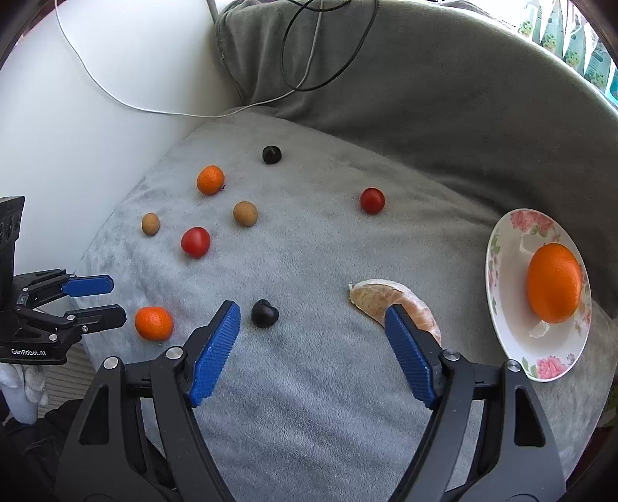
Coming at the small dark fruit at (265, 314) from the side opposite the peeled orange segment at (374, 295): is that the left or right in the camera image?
left
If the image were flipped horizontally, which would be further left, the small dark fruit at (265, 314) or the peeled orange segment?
the peeled orange segment
